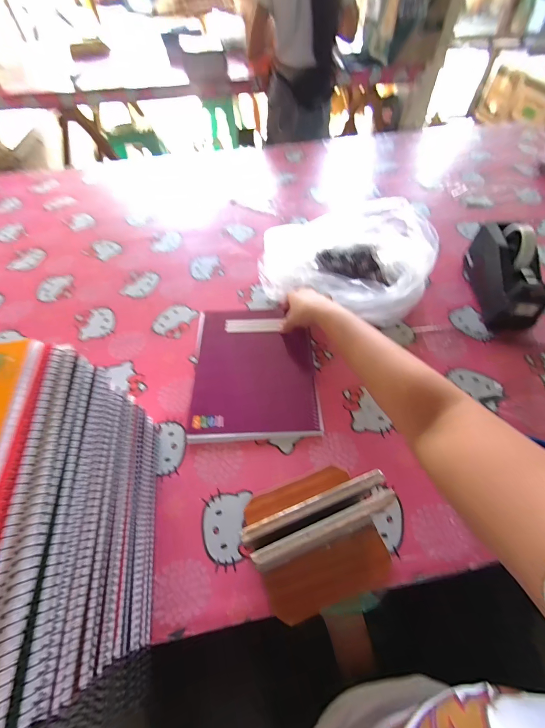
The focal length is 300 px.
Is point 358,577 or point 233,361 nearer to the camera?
point 358,577

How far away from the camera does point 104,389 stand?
0.315 metres

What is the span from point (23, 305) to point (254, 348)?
0.493 meters

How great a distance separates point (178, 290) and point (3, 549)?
1.709 feet

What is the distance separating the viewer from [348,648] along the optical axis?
1.501 ft

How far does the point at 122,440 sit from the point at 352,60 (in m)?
2.162

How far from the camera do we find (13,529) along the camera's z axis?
0.627 feet

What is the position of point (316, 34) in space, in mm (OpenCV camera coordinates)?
(186, -1377, 1268)

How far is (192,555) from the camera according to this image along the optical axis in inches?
14.44

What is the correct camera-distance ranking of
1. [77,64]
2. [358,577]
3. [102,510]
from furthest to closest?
[77,64]
[358,577]
[102,510]

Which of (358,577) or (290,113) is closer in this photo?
(358,577)

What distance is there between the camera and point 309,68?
135.4cm

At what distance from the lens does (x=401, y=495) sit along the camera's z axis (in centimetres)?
39.8

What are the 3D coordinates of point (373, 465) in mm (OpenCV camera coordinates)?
(141, 141, 421)

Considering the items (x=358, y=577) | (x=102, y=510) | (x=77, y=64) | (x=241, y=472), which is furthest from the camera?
(x=77, y=64)

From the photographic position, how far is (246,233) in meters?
0.745

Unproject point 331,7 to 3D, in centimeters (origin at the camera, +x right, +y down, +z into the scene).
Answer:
(23.6, -143.4, 121.9)

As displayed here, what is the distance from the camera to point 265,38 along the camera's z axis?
4.252 ft

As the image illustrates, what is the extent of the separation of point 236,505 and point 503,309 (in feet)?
1.756

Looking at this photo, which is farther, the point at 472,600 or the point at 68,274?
the point at 68,274

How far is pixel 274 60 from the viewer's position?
1.350 meters

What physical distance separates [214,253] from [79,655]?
2.201ft

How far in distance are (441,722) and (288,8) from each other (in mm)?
1930
